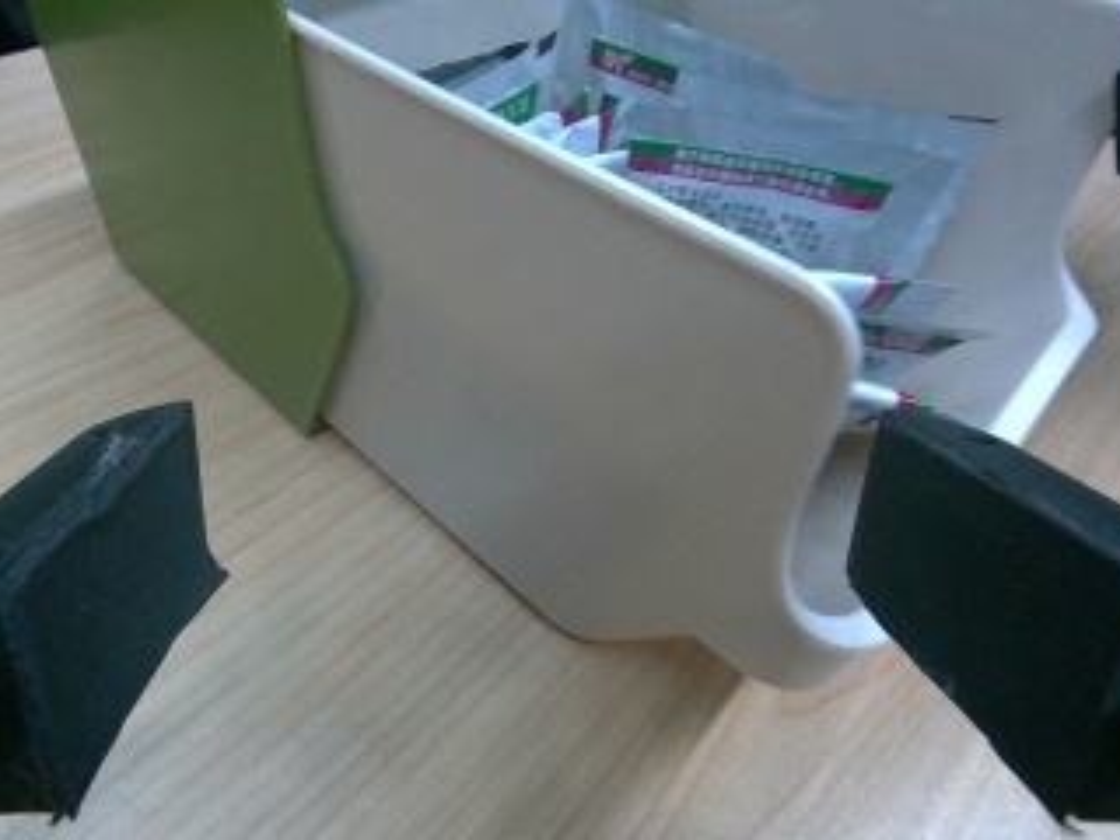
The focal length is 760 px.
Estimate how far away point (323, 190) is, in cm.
14.7
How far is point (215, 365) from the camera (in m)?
0.24
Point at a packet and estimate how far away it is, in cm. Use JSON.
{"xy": [841, 201], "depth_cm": 17.2}
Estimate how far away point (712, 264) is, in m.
0.08
